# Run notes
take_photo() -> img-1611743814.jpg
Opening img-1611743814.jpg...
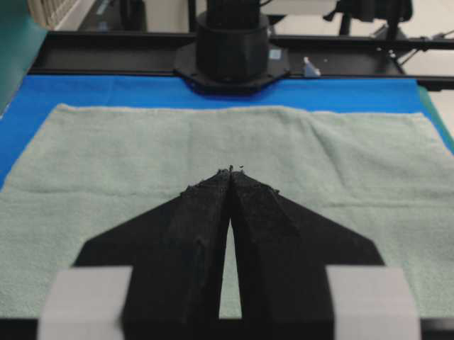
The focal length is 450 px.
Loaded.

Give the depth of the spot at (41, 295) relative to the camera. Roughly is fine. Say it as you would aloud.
nine centimetres
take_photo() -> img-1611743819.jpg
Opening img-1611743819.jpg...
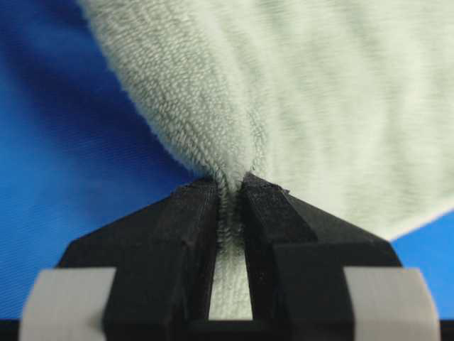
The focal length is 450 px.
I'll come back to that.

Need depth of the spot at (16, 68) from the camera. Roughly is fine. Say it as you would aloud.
nineteen centimetres
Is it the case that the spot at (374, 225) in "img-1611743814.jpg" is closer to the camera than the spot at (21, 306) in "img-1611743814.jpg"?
nope
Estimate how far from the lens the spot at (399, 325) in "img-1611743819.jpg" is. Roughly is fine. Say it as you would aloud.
eight centimetres
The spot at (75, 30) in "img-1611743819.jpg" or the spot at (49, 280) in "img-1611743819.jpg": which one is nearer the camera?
the spot at (49, 280) in "img-1611743819.jpg"
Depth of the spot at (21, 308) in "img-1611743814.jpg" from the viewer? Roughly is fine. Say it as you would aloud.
nine centimetres
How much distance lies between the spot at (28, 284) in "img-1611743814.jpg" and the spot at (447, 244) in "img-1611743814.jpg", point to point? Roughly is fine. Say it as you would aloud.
nine centimetres
